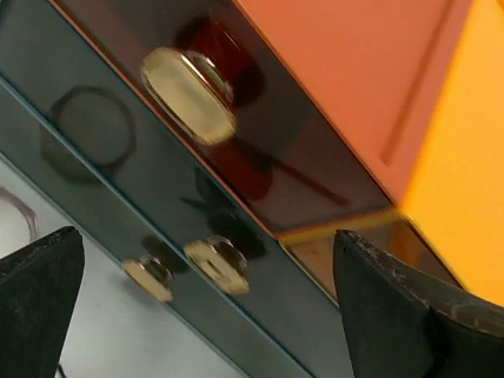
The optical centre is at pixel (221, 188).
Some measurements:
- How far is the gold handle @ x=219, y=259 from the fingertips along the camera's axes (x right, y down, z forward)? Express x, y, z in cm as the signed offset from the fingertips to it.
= (0.4, 2.1, 9.3)
